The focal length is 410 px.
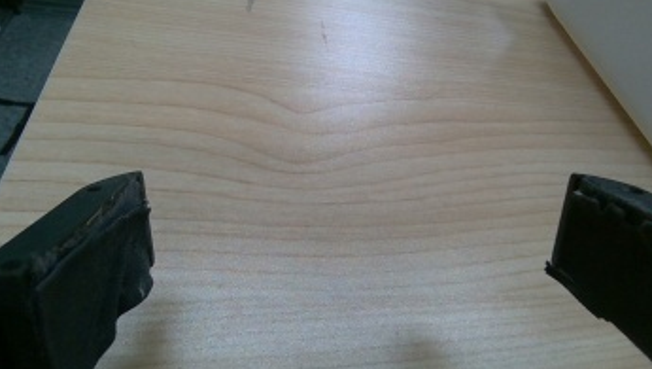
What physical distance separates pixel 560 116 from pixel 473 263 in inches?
3.89

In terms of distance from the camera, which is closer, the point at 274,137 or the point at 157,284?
the point at 157,284

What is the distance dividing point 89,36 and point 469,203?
0.154m

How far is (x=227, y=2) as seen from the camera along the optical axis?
185mm

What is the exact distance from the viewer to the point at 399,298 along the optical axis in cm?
11.5

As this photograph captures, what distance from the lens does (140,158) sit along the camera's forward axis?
125mm

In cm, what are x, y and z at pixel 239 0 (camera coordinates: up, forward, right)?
(8.5, 18.7, -4.0)

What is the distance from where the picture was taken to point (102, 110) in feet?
0.435

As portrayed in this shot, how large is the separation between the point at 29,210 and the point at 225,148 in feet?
0.188

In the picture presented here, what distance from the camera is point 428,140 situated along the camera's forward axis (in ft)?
0.515

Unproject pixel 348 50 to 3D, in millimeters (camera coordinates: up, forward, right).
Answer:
(60, 182, 10)

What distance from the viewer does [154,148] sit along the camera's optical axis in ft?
0.420

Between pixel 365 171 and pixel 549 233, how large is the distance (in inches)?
2.58

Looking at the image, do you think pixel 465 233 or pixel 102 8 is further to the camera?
pixel 102 8

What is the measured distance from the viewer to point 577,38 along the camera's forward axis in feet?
0.710

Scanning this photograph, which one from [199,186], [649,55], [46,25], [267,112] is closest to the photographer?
[199,186]

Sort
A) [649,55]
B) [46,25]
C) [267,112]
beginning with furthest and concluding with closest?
1. [46,25]
2. [649,55]
3. [267,112]

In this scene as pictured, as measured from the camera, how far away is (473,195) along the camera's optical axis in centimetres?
14.5

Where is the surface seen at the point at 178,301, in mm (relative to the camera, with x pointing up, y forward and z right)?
(-29, 102, -37)

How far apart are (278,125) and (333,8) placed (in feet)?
0.290

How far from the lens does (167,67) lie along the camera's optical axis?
0.496 feet

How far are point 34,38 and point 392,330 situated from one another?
1.316 metres

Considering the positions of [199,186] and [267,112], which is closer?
[199,186]
